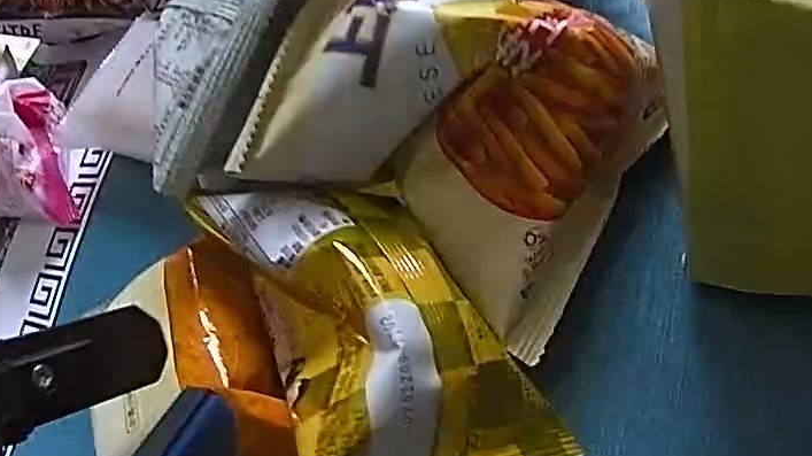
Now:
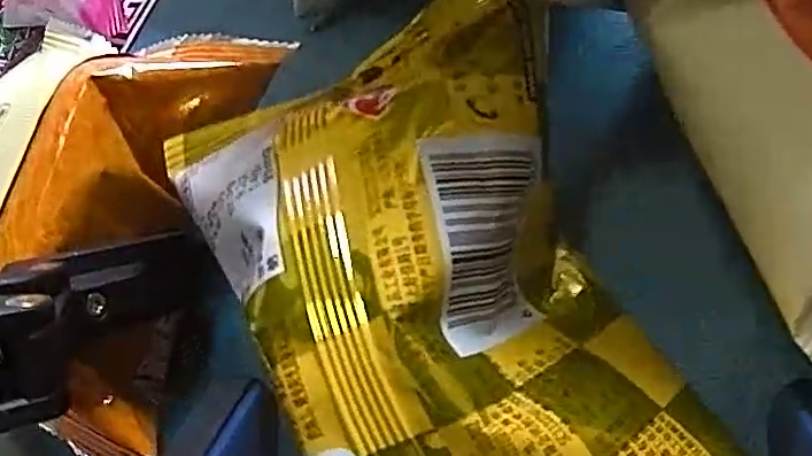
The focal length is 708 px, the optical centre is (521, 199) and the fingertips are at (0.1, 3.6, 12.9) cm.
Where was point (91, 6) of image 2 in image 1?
[50, 201]
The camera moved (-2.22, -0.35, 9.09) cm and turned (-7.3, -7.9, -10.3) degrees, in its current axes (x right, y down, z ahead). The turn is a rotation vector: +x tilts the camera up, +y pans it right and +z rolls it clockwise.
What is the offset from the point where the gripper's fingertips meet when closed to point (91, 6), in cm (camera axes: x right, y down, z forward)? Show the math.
In image 1: (50, 201)
Lens distortion: too large to triangulate
Estimated depth ≈ 20.8 cm
Right of the camera ≈ -15.1 cm
Down from the camera ≈ -6.8 cm
From the fingertips = (right, down, depth) - fingertips = (-15.1, -6.8, 20.8) - (0.1, 3.6, 12.9) = (-15.2, -10.4, 7.9) cm
Is that point where the fingertips would close? no
